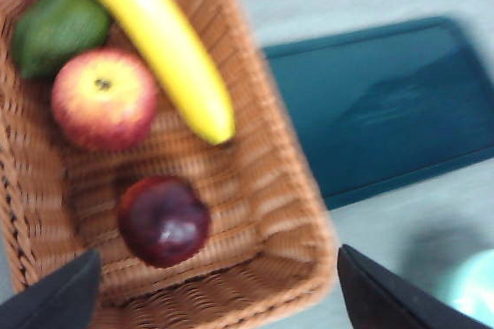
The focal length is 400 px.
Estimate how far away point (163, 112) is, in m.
0.329
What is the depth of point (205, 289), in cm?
28.1
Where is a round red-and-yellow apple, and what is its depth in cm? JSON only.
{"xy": [103, 97], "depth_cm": 25.1}
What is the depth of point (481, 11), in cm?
45.7
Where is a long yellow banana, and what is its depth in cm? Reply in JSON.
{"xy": [149, 36], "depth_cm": 28.7}
